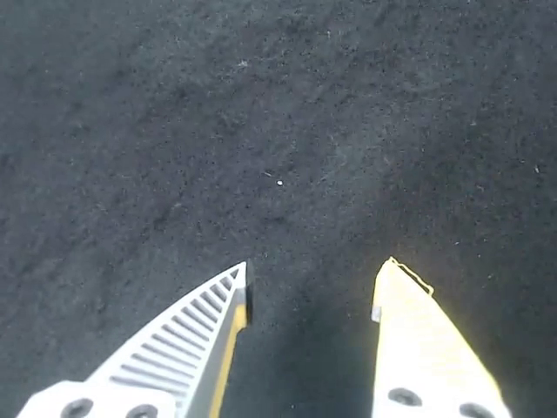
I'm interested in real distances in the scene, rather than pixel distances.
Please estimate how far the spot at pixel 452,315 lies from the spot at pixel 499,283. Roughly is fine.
1 inch.

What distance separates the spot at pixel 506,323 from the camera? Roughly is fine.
6 inches.

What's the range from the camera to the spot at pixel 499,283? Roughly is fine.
6 inches.

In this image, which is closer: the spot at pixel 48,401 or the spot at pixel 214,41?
The spot at pixel 48,401.

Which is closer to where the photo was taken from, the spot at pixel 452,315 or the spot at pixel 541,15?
The spot at pixel 452,315.

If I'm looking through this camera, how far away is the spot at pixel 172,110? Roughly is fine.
7 inches.

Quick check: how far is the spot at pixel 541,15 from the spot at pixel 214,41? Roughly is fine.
6 inches.

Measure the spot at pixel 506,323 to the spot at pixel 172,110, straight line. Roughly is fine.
6 inches.

